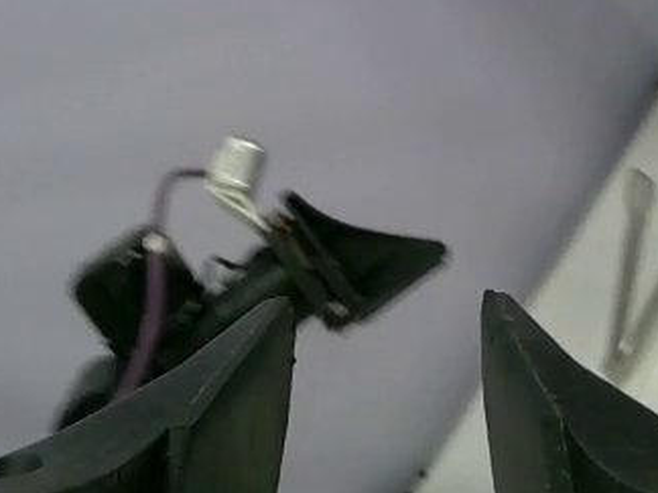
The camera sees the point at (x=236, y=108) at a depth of 87.4 centimetres.
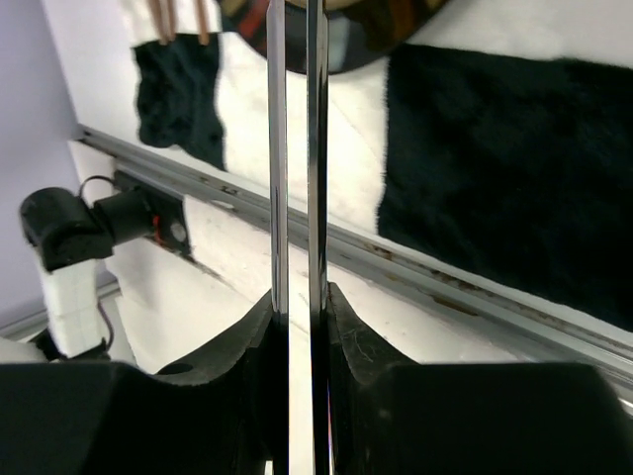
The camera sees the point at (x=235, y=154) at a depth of 32.6 centimetres.
